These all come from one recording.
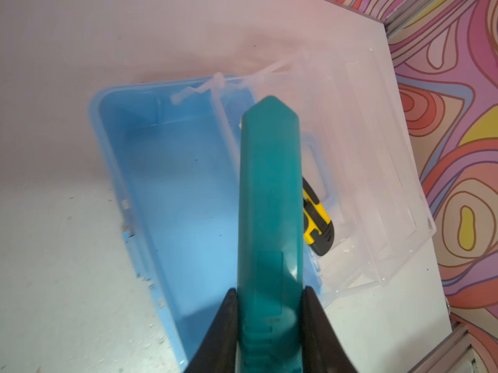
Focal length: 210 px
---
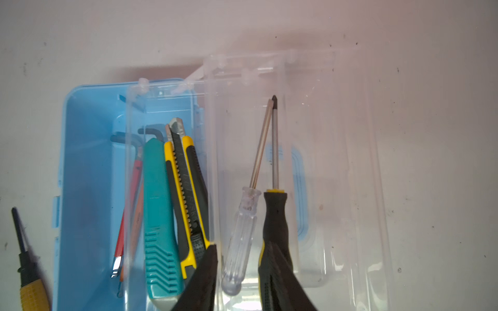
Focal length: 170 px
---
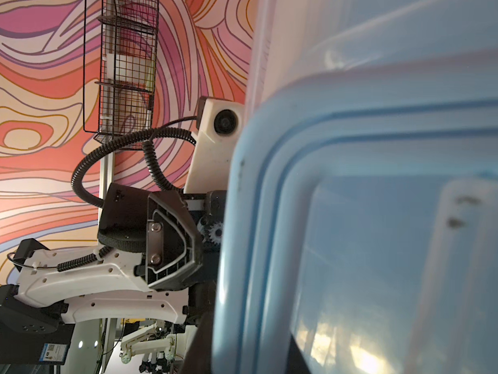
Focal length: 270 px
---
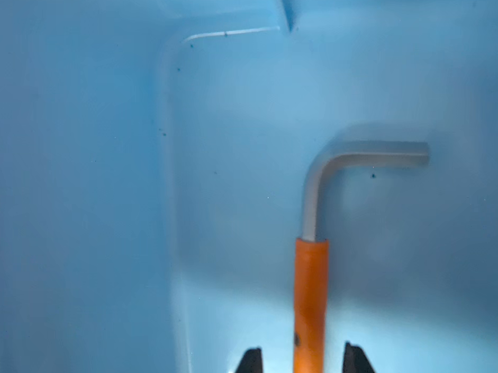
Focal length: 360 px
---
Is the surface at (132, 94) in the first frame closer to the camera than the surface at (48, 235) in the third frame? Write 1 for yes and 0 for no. 1
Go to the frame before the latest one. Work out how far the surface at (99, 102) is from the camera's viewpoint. around 25.8 inches
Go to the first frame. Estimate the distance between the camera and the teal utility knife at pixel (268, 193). around 3.3 inches
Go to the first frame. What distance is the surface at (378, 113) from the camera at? around 17.4 inches
